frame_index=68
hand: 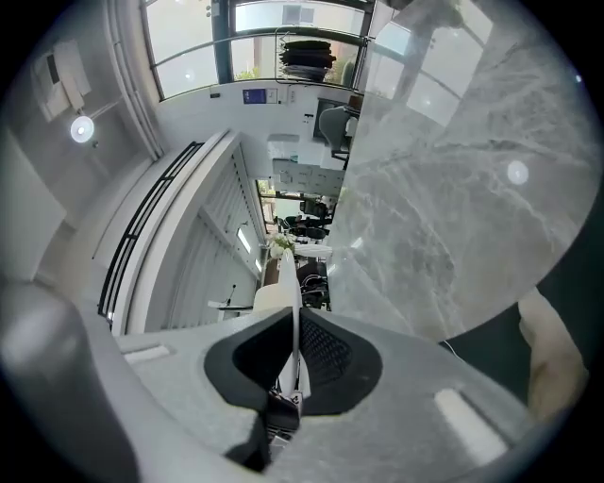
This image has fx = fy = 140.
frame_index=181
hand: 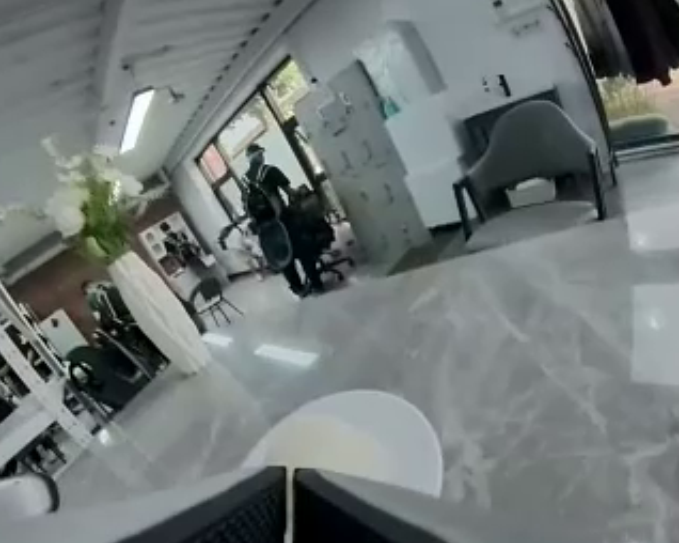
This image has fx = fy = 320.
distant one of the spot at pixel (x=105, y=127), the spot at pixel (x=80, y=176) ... The spot at pixel (x=105, y=127)
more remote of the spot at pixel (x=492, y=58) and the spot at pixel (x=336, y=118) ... The spot at pixel (x=336, y=118)
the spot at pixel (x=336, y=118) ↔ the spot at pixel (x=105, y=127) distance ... 8 feet
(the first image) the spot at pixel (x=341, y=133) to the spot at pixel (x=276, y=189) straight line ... 8 feet
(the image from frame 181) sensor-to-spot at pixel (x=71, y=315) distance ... 13 feet
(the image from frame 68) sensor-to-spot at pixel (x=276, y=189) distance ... 12 feet
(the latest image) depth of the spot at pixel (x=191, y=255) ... 17 feet
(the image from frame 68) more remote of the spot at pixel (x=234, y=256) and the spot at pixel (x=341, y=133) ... The spot at pixel (x=234, y=256)
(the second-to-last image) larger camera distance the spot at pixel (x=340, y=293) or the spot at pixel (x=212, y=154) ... The spot at pixel (x=212, y=154)
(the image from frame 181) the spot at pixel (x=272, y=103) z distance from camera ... 14 feet
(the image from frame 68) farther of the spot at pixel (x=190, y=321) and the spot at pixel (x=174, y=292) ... The spot at pixel (x=190, y=321)
